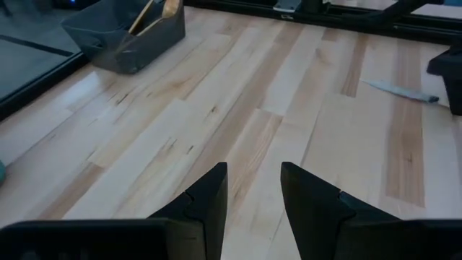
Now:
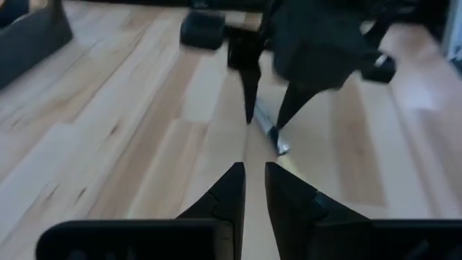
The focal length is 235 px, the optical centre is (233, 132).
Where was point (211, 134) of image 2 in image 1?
[285, 125]
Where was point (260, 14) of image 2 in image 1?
[339, 31]
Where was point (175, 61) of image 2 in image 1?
[261, 63]
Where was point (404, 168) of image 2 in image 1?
[449, 181]
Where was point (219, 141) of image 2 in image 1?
[290, 131]
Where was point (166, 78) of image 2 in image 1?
[253, 76]
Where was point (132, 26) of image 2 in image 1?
[229, 30]
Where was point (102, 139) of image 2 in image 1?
[204, 114]
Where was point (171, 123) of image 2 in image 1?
[254, 112]
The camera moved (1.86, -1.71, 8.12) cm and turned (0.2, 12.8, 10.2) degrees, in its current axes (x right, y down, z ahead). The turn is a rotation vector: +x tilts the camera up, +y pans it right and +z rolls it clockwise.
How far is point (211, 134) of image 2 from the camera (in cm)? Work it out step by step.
In image 1: (285, 125)
Lens distortion: small
Without the rotation = (285, 125) rotated by (-0.2, -12.8, -10.2) degrees = (230, 122)
Disparity in x = 230 - 211 = 19 px
Pixels from centre = 230 - 233 = -3 px
Depth = (focal length * move right - pixels from centre * move ahead) / disparity = (235 * 1.86 - (-3) * 8.12) / 19 = (437.1 - (-24.36)) / 19 = 461.46 / 19 = 24.3 cm
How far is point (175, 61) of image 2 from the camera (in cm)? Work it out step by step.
In image 1: (261, 63)
Lens distortion: small
Without the rotation = (261, 63) rotated by (-0.2, -12.8, -10.2) degrees = (196, 64)
Disparity in x = 196 - 175 = 21 px
Pixels from centre = 196 - 233 = -37 px
Depth = (focal length * move right - pixels from centre * move ahead) / disparity = (235 * 1.86 - (-37) * 8.12) / 21 = (437.1 - (-300.44)) / 21 = 737.54 / 21 = 35.1 cm
